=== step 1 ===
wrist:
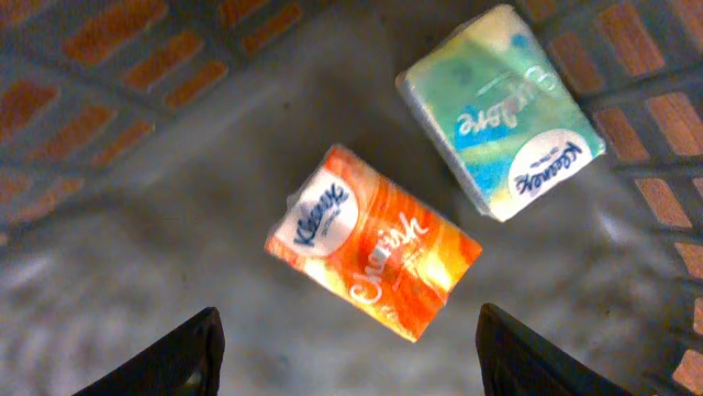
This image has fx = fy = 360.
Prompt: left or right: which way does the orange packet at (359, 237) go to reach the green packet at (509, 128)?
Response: right

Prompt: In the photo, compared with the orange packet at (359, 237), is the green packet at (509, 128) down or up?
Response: up

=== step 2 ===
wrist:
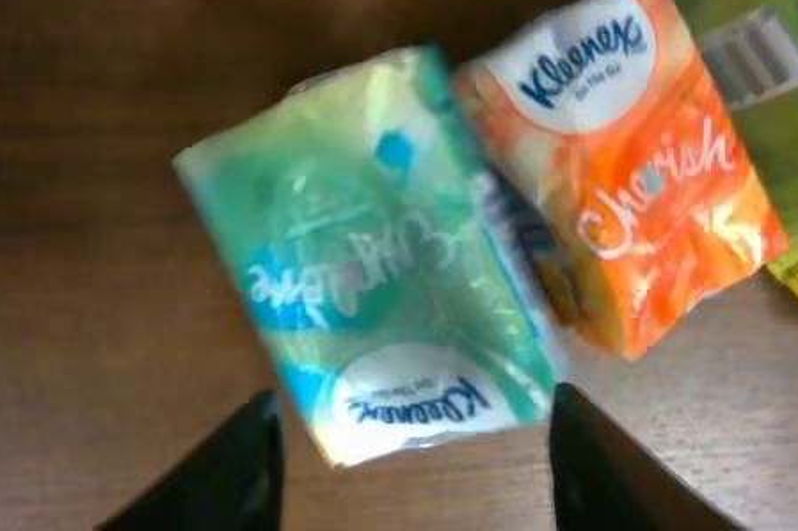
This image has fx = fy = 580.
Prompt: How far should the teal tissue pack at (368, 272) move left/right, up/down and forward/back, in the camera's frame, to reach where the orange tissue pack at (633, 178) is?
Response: 5.6 cm right / 1.9 cm up / 1.0 cm forward

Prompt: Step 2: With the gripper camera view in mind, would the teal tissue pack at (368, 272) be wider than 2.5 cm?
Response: yes

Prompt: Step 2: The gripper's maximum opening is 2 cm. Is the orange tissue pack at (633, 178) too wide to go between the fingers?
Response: yes

